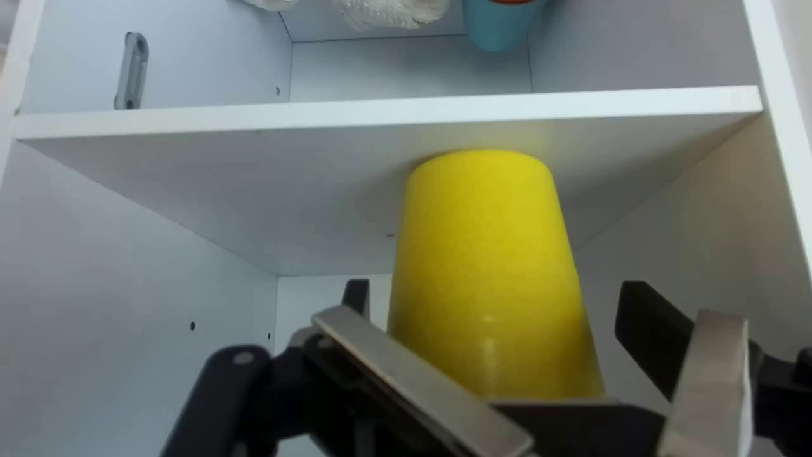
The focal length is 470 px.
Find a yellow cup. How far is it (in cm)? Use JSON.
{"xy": [489, 316], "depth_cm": 13.9}
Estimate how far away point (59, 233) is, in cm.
16.9
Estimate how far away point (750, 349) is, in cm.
11.3
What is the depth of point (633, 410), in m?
0.093
